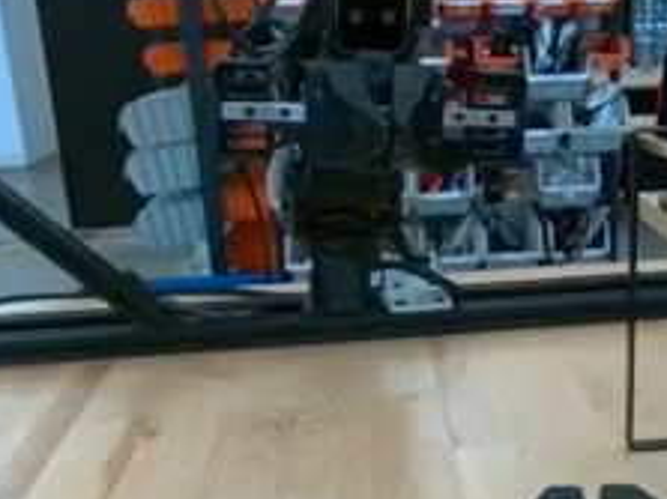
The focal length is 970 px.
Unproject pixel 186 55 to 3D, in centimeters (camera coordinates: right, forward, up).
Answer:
(-42.6, 315.0, 58.2)

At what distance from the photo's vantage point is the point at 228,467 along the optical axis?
560 millimetres

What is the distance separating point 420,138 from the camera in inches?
23.26

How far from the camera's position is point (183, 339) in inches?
30.38

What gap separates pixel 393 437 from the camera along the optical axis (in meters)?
0.578

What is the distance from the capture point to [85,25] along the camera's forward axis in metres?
4.764

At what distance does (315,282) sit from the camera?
0.778 meters

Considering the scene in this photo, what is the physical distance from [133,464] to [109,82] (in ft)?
14.359

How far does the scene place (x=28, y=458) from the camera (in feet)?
1.986

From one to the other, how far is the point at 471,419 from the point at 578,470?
99mm

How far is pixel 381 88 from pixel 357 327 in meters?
0.231

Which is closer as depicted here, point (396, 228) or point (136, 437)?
point (136, 437)

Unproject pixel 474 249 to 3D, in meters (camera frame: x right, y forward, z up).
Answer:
(0.369, 2.496, -0.002)

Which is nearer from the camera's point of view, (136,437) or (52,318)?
(136,437)

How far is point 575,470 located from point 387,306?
0.293m

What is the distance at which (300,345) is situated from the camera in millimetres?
770

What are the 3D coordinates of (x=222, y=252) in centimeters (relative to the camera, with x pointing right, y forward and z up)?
(-33.2, 316.3, -1.8)

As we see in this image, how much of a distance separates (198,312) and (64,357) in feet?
0.345

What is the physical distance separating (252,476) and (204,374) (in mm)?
183

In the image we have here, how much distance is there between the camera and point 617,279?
78.7cm

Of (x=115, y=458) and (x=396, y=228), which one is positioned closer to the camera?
(x=115, y=458)
